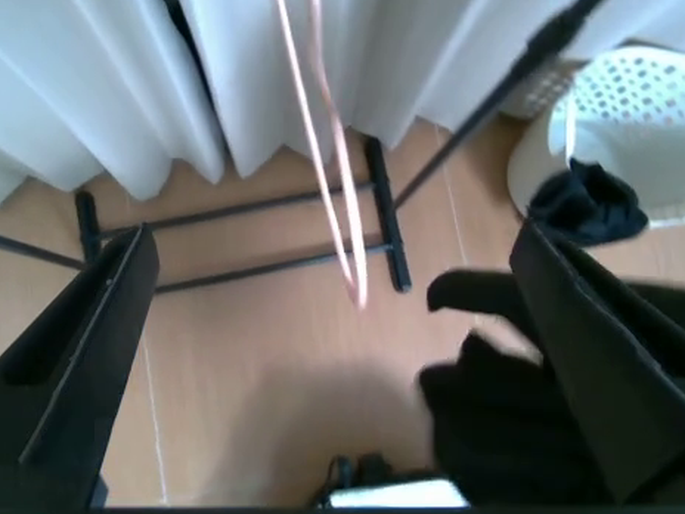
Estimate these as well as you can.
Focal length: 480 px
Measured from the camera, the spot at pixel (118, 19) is 599 millimeters away.
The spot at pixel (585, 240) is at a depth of 1019 millimeters.
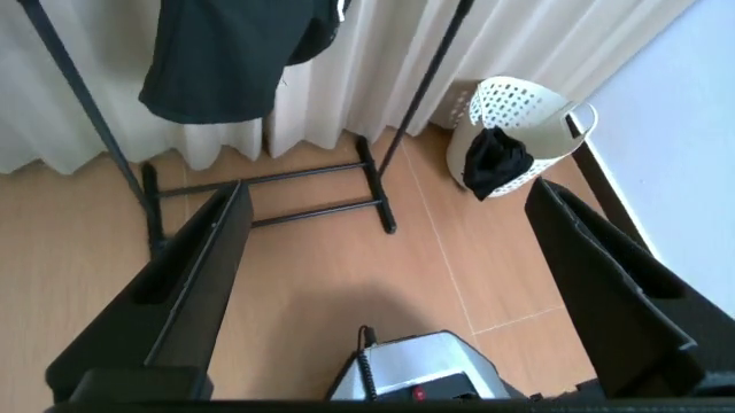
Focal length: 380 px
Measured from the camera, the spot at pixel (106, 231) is 1121 millimeters away.
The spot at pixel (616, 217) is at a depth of 1589 millimeters.
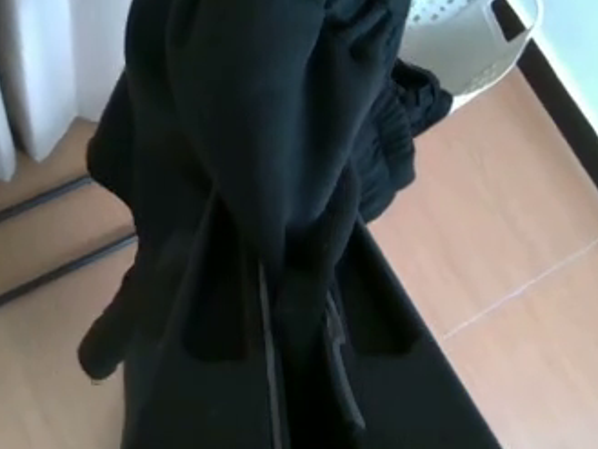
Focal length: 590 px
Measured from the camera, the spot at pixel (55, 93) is 1059 millimeters away.
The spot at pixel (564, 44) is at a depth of 1681 millimeters.
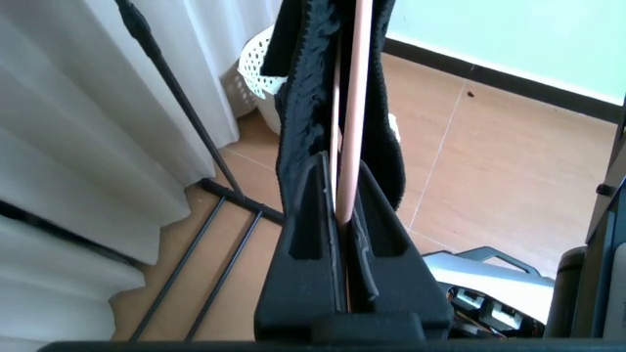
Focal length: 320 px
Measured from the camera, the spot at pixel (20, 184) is 625 millimeters away.
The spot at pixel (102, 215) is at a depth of 855 millimeters.
